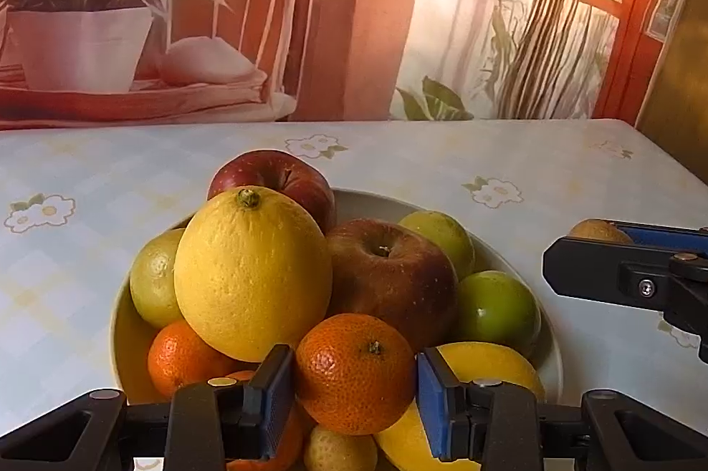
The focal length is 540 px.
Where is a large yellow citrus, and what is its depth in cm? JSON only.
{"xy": [253, 259], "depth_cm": 16.2}
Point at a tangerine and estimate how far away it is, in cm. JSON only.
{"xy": [352, 362], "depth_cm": 13.6}
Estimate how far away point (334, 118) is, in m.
0.572
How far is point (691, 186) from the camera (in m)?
0.461
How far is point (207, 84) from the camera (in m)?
0.487
